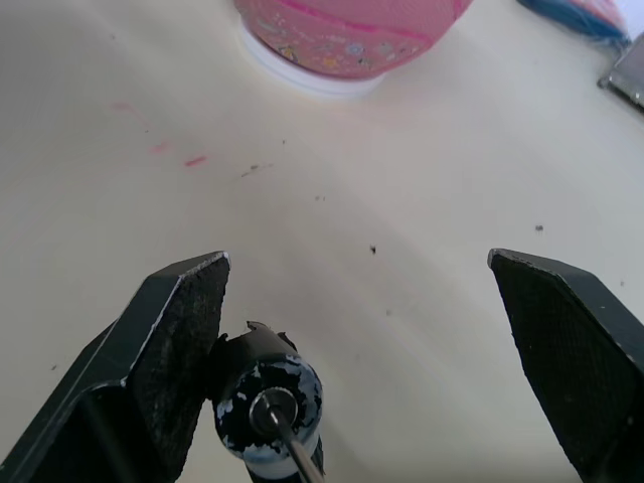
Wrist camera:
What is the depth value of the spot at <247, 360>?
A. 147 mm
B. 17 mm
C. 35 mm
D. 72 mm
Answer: D
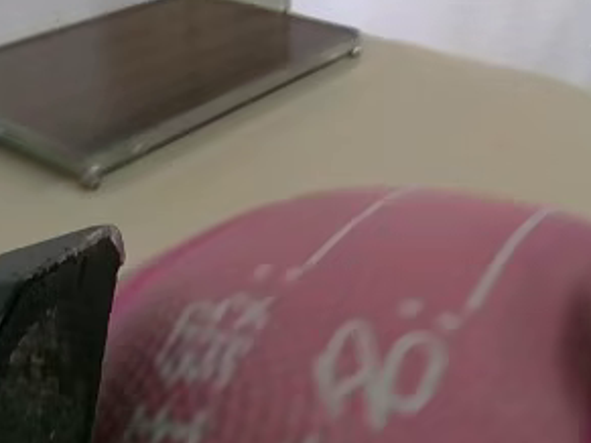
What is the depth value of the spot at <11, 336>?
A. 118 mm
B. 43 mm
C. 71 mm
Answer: C
